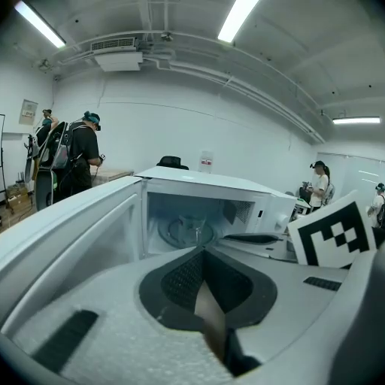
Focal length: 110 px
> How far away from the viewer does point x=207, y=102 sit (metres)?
1.991 m from the camera.
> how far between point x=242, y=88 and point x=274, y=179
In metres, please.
Somewhere around 2.378 m.
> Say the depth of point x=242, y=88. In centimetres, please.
About 159.1 cm from the camera.
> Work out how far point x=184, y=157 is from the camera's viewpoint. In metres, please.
Maybe 2.235 m.
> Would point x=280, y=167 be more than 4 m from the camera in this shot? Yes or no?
no
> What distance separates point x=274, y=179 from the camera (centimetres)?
264.8 cm or so.
